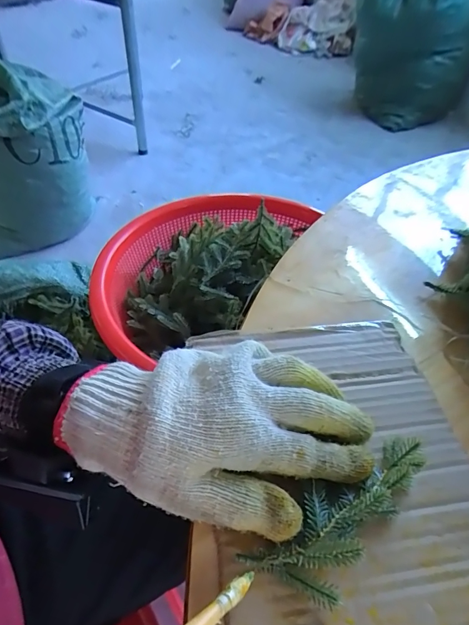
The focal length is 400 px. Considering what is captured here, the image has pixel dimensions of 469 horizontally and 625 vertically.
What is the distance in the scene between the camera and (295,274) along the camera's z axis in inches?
14.92

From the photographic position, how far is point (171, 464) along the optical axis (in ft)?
0.647

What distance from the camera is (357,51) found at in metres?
2.356

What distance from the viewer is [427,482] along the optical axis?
0.781ft

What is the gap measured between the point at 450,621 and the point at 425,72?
239.5 cm

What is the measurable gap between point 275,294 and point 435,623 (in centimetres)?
25.6

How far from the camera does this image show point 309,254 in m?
0.401

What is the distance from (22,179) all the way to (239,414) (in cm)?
134.9

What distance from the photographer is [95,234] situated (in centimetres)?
164.5

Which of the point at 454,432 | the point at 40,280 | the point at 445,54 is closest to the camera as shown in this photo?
the point at 454,432

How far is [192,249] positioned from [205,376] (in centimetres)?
39.4

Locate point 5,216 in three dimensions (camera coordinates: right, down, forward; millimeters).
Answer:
(-792, -320, 1404)

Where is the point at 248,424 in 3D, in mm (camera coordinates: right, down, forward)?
(7, 62, 210)

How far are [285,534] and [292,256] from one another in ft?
0.872

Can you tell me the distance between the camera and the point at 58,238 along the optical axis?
59.23 inches

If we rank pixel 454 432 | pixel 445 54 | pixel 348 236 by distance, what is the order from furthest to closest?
pixel 445 54, pixel 348 236, pixel 454 432

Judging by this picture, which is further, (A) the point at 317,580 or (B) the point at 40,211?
(B) the point at 40,211

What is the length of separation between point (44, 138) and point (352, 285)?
3.935ft

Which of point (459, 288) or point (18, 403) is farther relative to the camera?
point (459, 288)

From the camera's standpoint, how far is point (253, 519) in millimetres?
198

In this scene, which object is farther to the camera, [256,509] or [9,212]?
[9,212]

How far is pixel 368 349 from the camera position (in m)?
0.316

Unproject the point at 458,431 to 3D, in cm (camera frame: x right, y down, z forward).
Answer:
(15.1, 8.2, 26.6)
